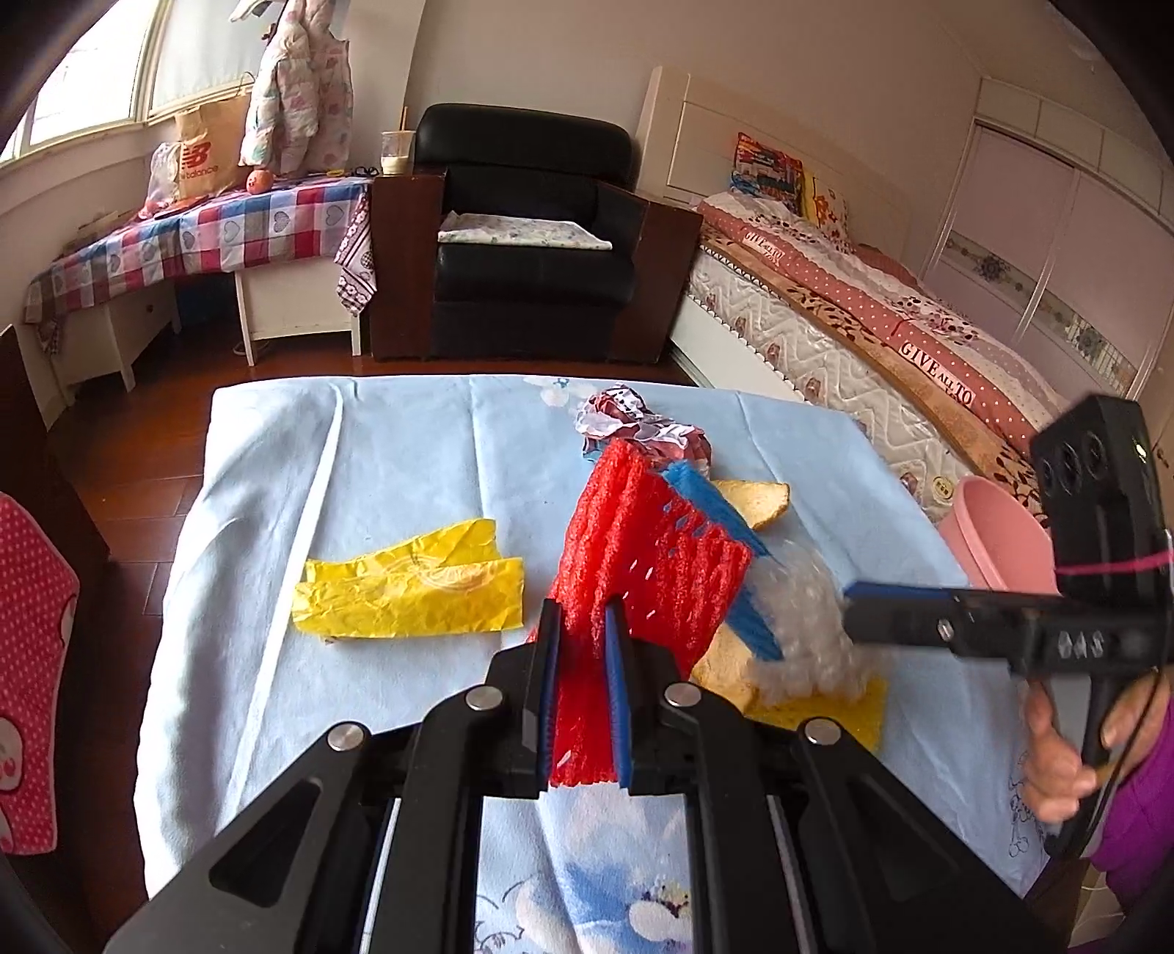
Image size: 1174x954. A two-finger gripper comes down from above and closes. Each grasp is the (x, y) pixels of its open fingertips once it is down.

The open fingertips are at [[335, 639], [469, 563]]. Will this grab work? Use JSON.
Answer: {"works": false, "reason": "too_narrow"}

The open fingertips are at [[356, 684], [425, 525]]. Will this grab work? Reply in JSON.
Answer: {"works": true}

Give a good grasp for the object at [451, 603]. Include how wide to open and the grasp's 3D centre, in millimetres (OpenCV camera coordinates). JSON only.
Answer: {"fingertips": [[395, 540], [431, 671]], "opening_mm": 67, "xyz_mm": [-74, 43, 179]}

